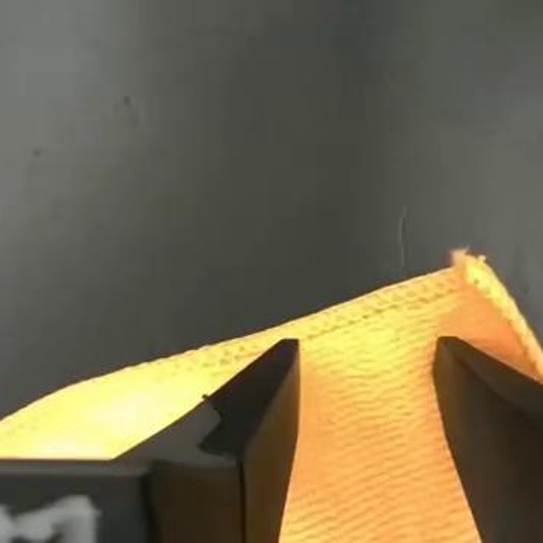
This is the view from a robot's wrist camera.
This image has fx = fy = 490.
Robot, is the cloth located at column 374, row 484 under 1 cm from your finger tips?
no
